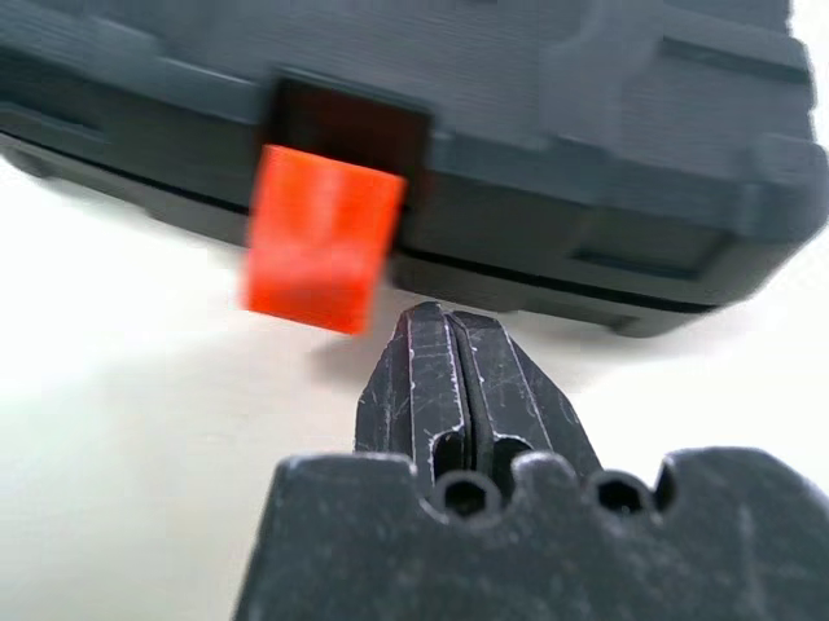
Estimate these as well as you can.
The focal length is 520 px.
Along the camera's viewing axis, the latch is ten centimetres out.
